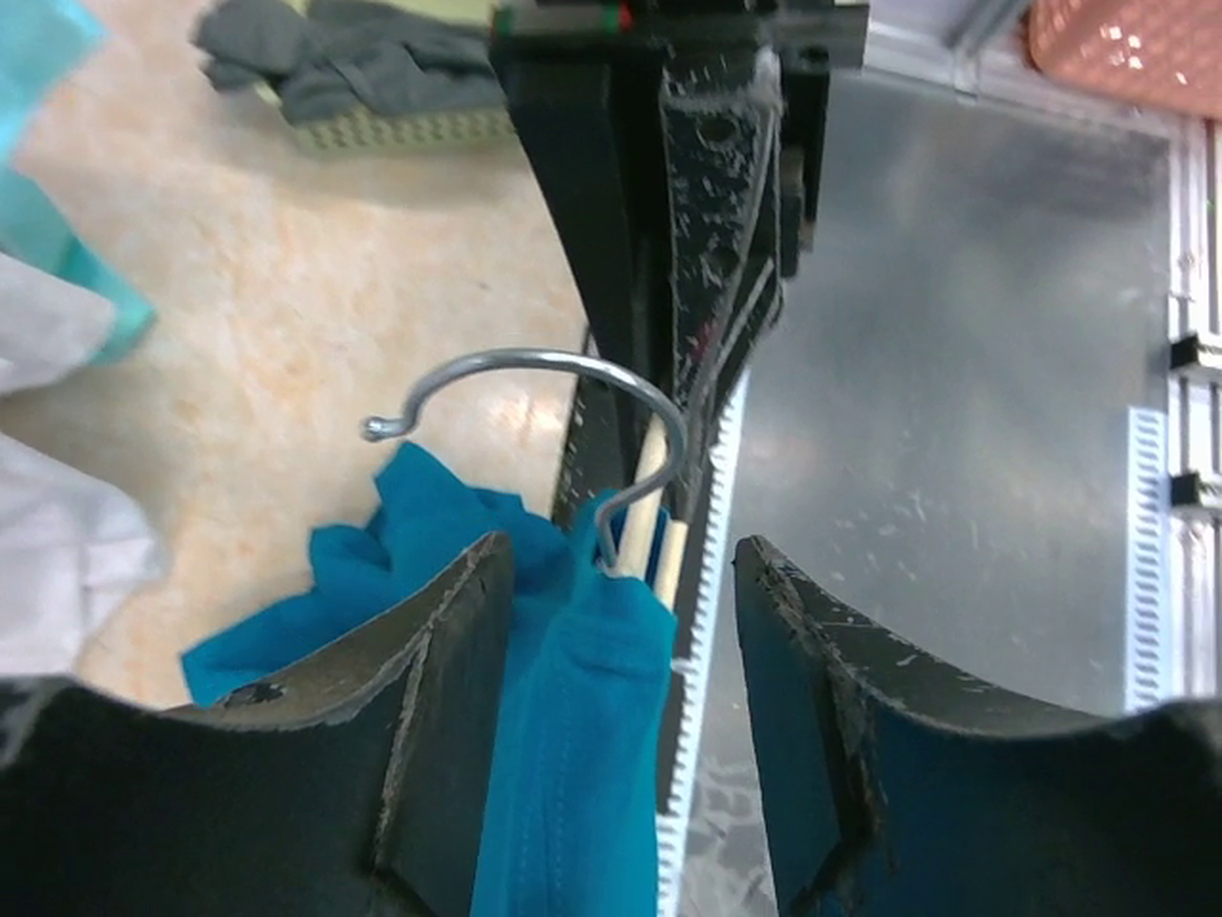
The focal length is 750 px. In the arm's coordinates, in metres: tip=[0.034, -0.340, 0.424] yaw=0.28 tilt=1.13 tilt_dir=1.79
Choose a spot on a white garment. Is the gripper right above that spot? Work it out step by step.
White garment: pixel (79, 543)
Spot straight below the gripper: (616, 566)
Gap right in the image ~ -0.295 m
Gap up in the image ~ 0.043 m
Image right, in the arm's axes = (cos(yaw), sin(yaw)) = (cos(0.28), sin(0.28)) = (0.961, 0.276)
Image up, in the arm's axes = (-sin(yaw), cos(yaw)) = (-0.276, 0.961)
Move = gap right * image right + gap up * image up = -0.295 * (0.961, 0.276) + 0.043 * (-0.276, 0.961) = (-0.295, -0.040) m
New position = tip + move = (0.034, -0.340) + (-0.295, -0.040) = (-0.261, -0.380) m
Distance to move = sqrt((-0.295)**2 + (-0.040)**2) = 0.298 m
Lined up (within 0.02 m)? 0.298 >= 0.02, so no
